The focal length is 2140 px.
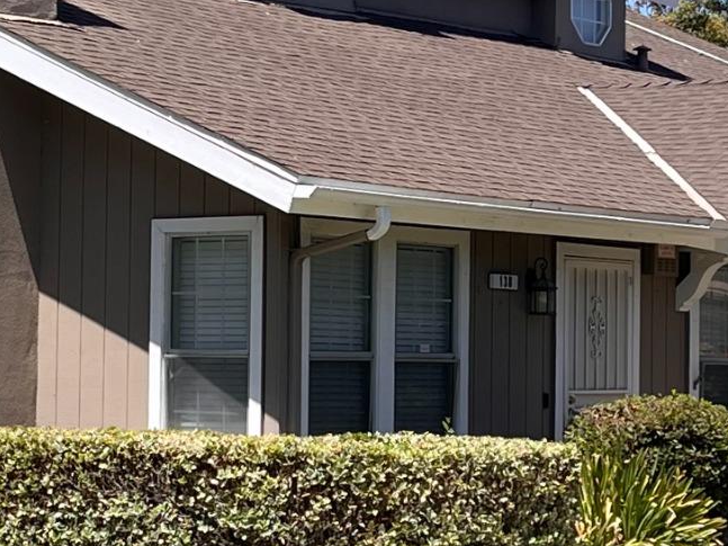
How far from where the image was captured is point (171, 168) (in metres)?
14.4

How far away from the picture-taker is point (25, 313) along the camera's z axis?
1490cm

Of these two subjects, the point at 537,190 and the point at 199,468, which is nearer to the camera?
the point at 199,468

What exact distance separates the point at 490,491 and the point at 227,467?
1.53 metres

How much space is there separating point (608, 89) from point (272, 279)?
24.9 ft

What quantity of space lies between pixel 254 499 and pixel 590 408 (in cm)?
395

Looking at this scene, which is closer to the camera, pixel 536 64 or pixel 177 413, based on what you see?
pixel 177 413

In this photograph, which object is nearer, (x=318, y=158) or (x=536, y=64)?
(x=318, y=158)

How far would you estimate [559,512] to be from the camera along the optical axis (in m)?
13.0

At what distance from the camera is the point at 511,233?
15.7 metres

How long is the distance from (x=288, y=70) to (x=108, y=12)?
1.45m

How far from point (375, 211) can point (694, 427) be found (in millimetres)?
3030

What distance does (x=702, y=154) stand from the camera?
1842cm

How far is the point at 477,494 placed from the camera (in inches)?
489

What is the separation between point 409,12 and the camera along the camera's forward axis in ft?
69.6

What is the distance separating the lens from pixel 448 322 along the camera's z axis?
602 inches

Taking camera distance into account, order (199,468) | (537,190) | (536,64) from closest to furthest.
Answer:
(199,468)
(537,190)
(536,64)

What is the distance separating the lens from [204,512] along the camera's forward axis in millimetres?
12673

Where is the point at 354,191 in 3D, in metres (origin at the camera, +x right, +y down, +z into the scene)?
(-0.06, -0.50, 13.35)

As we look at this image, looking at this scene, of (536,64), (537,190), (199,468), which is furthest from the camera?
(536,64)

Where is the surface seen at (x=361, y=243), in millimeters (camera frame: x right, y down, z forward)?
(-15, -198, 14481)

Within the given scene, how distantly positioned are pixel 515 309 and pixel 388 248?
5.21 feet

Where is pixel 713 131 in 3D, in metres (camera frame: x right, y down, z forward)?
(3.10, -1.25, 18.96)
